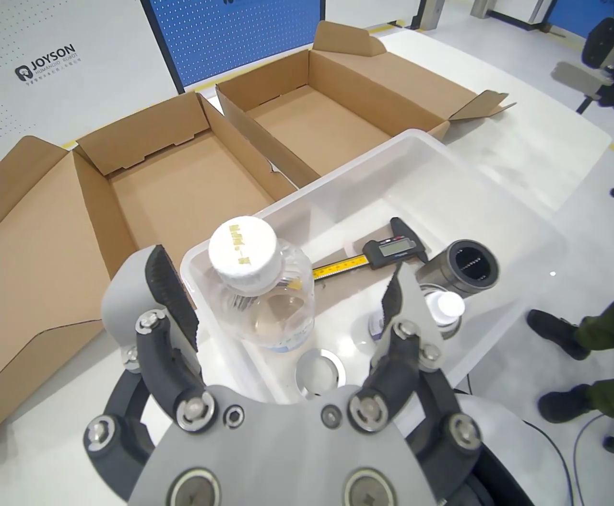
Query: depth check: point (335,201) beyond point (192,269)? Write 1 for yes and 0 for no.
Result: 1
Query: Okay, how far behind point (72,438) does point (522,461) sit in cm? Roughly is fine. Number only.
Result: 25
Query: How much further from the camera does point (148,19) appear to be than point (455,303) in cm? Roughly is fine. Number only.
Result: 129
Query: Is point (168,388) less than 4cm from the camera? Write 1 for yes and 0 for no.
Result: 0
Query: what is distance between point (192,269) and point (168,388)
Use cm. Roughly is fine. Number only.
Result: 14
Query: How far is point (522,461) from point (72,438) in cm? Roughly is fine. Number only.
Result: 85
